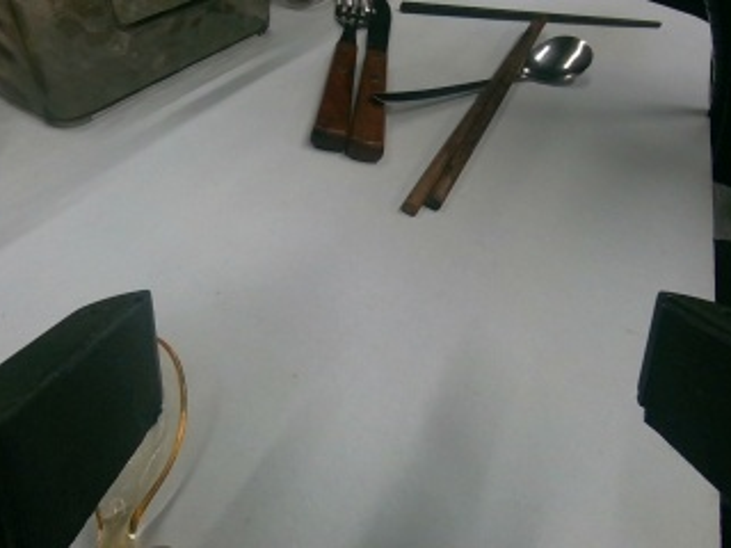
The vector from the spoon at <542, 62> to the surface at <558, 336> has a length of 21.3 cm.
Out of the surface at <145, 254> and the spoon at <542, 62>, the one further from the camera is the spoon at <542, 62>.
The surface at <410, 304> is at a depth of 17.7 cm.
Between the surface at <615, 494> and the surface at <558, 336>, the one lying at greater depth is the surface at <558, 336>.
